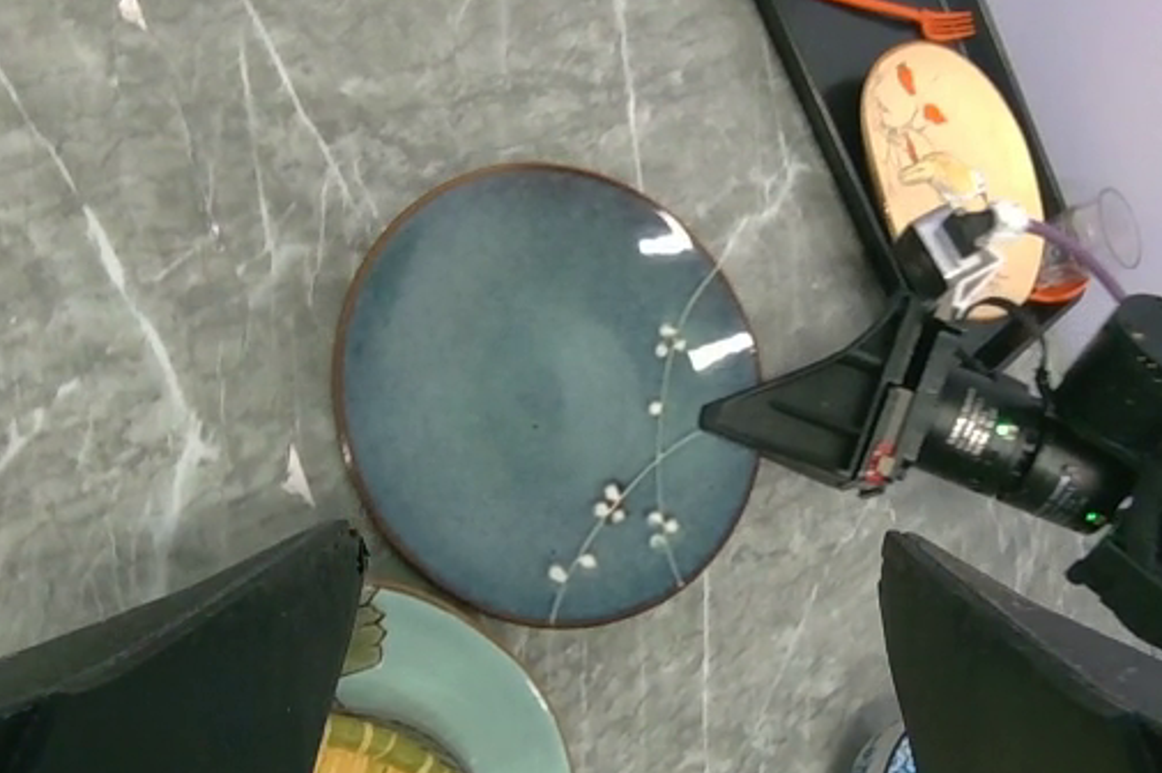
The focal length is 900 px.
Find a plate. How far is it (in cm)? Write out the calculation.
Position in the image: (537, 337)
Edge pixels: (546, 166), (546, 624)
Size in pixels = 624 - 166 = 458 px
Real size ≈ 21.4 cm
Distance from the camera = focal length · real size / size in pixels = 900 · 21.4 / 458 = 42.1 cm
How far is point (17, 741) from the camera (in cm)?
7.0
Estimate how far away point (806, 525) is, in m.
0.531
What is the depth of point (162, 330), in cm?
34.3
